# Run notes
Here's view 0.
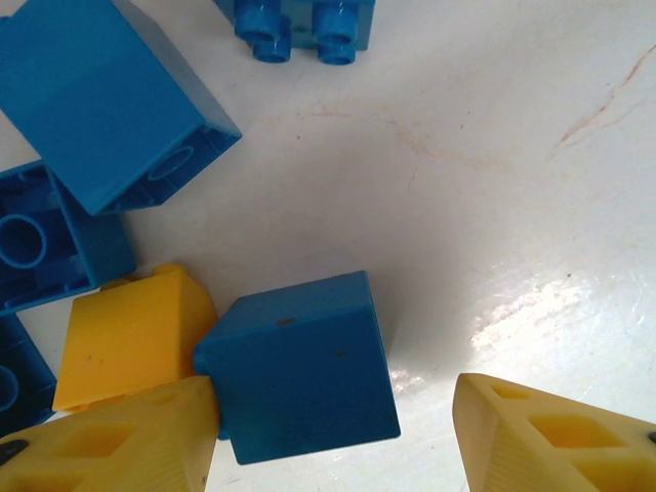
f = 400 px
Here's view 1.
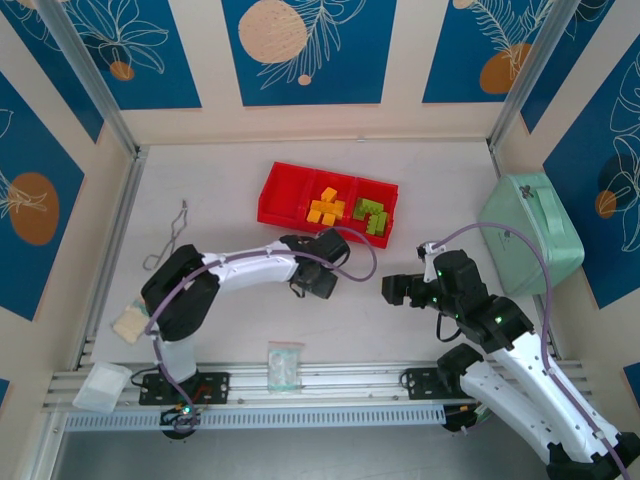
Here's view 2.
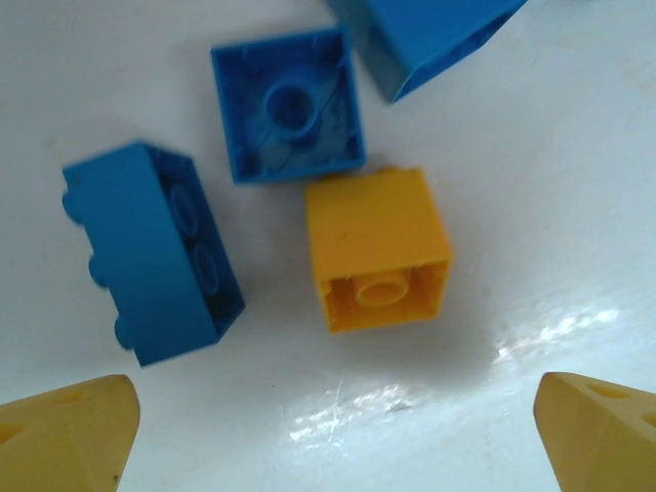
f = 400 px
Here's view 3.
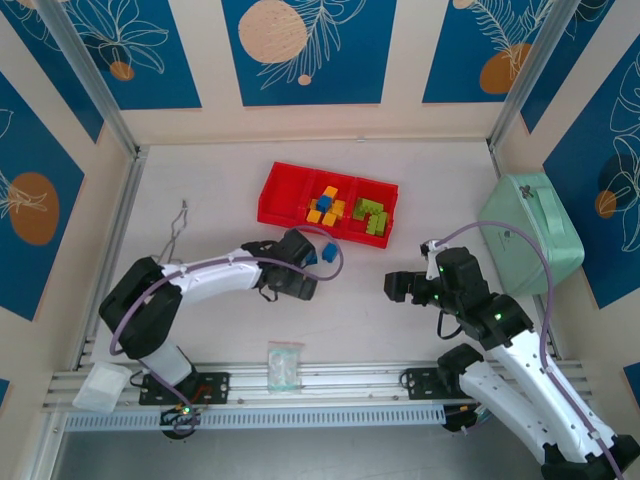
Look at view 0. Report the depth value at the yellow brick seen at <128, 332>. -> 0.098 m
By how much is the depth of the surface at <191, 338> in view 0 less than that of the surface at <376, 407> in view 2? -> 0.025 m
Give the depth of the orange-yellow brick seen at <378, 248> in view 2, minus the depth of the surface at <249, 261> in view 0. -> -0.025 m
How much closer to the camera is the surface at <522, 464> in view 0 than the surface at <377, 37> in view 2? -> 0.028 m
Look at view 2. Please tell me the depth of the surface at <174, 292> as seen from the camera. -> 0.089 m
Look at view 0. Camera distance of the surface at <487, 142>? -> 0.107 m
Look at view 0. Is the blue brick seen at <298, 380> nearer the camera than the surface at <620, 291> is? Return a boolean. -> true
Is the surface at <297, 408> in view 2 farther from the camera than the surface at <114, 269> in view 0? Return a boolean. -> true
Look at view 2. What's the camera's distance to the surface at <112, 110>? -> 0.115 m
